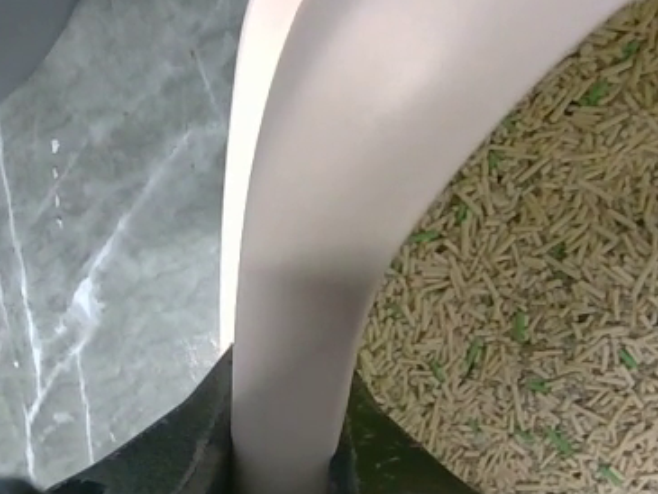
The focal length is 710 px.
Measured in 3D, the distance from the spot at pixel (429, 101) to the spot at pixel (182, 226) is 7.6 inches.
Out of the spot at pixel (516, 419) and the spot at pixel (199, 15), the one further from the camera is the spot at pixel (199, 15).
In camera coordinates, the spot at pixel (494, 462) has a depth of 8.3 inches.
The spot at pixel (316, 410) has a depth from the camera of 3.5 inches.
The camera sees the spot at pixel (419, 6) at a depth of 2.9 inches.
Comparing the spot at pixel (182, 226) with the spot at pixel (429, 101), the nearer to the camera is the spot at pixel (429, 101).
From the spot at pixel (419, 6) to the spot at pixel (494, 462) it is 6.7 inches.
